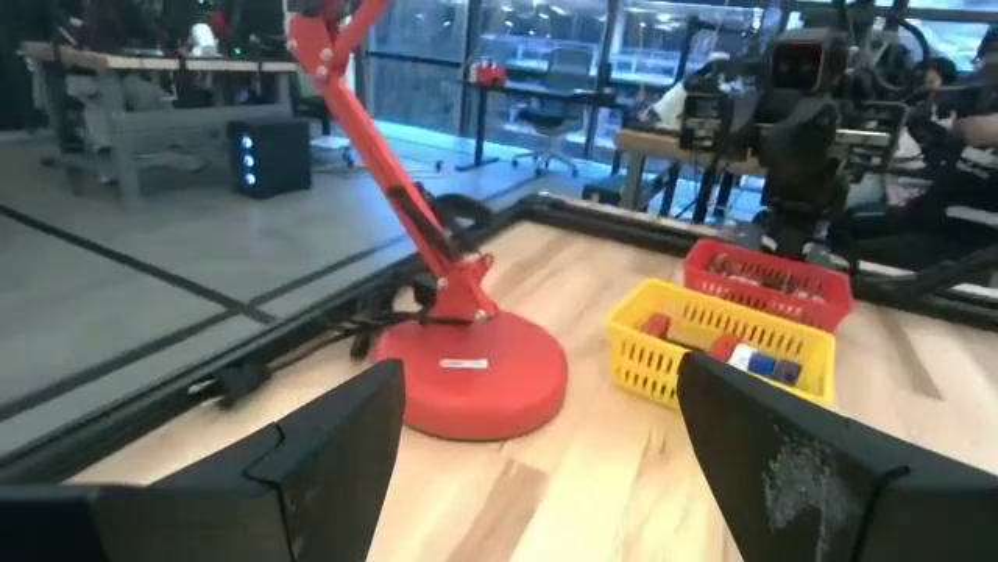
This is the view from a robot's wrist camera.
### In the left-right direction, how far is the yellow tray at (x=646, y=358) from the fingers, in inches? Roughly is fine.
From here, 4 in right.

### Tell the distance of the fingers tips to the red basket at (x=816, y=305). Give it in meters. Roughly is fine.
0.44 m from the fingertips.

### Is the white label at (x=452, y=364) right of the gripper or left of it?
Easy: left.

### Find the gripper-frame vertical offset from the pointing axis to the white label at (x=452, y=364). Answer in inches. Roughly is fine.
It's 5 in down in the gripper's frame.

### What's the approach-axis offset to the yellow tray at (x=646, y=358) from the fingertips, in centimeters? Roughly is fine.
23 cm in the pointing direction.

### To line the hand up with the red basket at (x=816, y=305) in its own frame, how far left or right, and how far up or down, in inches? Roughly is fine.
Go 11 in right and 5 in down.

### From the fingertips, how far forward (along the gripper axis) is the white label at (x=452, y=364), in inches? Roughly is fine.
That'd be 9 in.

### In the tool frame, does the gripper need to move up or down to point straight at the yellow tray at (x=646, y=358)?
It's down in the gripper's frame.

